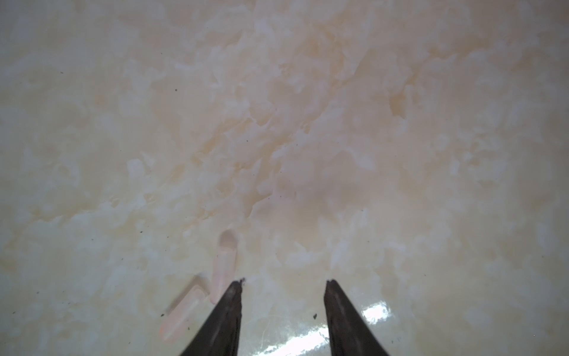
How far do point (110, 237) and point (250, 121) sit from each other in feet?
0.469

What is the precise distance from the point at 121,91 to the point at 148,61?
3.3 centimetres

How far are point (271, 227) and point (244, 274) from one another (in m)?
0.040

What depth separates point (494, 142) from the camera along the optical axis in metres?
0.163

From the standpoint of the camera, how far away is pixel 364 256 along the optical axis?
0.518ft

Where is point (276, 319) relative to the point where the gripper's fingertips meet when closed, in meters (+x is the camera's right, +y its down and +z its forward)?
(-0.004, 0.052, 0.061)

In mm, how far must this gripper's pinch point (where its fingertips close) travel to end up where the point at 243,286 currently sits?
76

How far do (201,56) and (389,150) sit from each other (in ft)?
0.569

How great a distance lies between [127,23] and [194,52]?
0.210 feet

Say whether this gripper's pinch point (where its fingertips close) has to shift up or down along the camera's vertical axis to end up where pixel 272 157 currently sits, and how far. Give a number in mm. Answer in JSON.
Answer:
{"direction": "up", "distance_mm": 67}

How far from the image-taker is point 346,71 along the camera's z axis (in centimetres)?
16.7

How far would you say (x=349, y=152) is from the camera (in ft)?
0.535

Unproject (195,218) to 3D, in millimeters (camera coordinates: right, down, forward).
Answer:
(-71, 30, 160)

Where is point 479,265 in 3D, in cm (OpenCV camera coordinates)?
(15.6, 6.4, 15.7)

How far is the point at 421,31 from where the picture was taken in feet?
0.553

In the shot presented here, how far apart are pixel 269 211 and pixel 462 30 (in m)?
0.216

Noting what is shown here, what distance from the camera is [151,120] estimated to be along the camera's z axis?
166 millimetres

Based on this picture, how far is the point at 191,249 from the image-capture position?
0.159 m

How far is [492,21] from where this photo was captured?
169mm

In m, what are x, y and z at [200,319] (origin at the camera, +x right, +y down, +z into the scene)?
(-0.065, 0.103, 0.156)

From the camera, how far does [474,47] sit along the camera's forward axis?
16.8 cm

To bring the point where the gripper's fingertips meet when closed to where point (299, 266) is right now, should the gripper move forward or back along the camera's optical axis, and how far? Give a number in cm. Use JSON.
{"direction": "forward", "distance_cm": 6.3}
